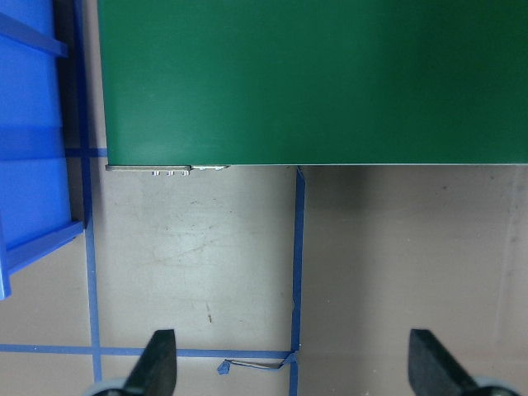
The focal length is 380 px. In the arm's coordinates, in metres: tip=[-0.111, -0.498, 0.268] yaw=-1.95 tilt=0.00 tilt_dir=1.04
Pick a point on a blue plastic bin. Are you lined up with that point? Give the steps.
Blue plastic bin: at (37, 224)
Spot straight below the gripper: (280, 222)
Offset right in the image ≈ -0.233 m
Offset up in the image ≈ 0.015 m
Image right, in the arm's axes = (cos(yaw), sin(yaw)) = (cos(-1.95), sin(-1.95)) = (-0.370, -0.929)
Image up, in the arm's axes = (-sin(yaw), cos(yaw)) = (0.929, -0.370)
Move = offset right * image right + offset up * image up = -0.233 * (-0.370, -0.929) + 0.015 * (0.929, -0.370) = (0.100, 0.211) m
New position = tip + move = (-0.111, -0.498) + (0.100, 0.211) = (-0.011, -0.287) m
Length of the move = sqrt(0.100^2 + 0.211^2) = 0.233 m
Lined up (within 0.02 m)? 0.233 >= 0.02, so no
